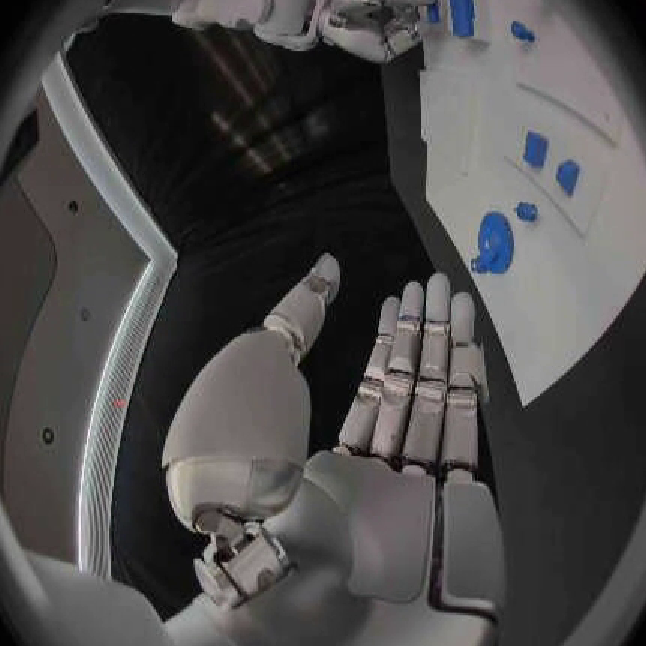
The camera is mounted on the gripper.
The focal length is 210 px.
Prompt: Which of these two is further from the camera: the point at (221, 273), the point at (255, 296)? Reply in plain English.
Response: The point at (221, 273), it's more distant.

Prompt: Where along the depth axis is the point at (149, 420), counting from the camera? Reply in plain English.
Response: It's roughly 98.6 centimetres from the lens.

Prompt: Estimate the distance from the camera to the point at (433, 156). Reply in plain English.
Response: It's roughly 26.7 centimetres from the lens.

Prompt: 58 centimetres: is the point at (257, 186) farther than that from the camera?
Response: yes

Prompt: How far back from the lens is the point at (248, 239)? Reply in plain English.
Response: Roughly 120.7 centimetres from the viewpoint.

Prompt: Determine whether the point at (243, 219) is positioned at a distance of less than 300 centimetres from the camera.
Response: yes

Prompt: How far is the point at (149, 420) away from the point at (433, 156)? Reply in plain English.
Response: Straight line: 166.1 centimetres.

